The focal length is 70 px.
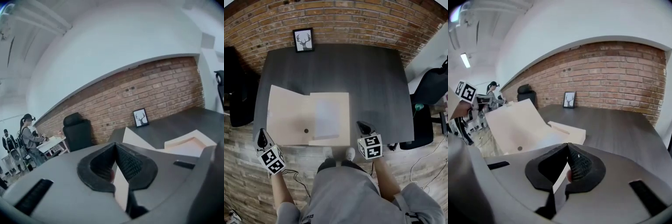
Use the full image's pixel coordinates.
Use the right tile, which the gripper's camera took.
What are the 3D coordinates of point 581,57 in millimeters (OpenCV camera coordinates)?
(213, -562, 537)

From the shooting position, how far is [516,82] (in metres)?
1.532

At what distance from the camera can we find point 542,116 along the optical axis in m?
0.671

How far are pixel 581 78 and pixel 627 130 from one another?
62.1 cm

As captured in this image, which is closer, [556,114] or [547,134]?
[547,134]

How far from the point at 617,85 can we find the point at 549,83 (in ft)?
2.714

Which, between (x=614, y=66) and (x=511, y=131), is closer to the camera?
(x=511, y=131)

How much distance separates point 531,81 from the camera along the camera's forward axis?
3.737 feet

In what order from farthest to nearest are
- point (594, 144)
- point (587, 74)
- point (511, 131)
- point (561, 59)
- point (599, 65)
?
point (561, 59), point (587, 74), point (599, 65), point (511, 131), point (594, 144)

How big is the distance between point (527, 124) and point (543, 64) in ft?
2.975

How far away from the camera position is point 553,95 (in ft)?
3.135

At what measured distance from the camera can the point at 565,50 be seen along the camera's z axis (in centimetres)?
57.2

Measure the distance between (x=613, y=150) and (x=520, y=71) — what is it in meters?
1.654

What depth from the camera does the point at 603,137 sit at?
0.954ft

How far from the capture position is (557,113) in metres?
0.671

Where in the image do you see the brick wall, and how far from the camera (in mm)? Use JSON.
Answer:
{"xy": [617, 74], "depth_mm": 413}

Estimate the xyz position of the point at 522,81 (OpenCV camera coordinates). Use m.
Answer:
(-0.880, -0.699, 1.350)

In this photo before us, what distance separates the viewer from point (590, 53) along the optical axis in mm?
477
